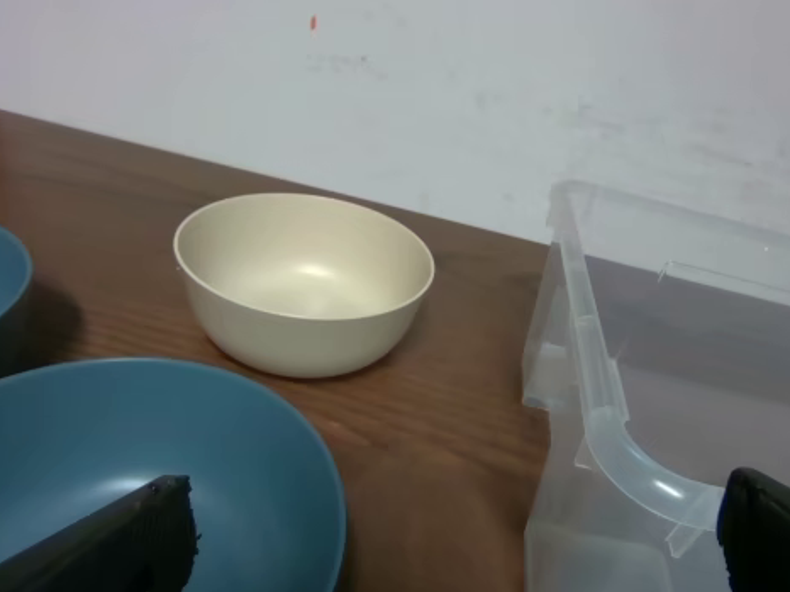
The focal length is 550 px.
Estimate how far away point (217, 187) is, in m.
0.556
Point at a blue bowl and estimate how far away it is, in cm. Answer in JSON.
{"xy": [38, 446], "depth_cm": 24.2}
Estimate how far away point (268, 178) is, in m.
0.602
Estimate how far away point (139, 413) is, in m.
0.263
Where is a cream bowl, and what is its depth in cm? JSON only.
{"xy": [309, 272], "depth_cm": 43.9}
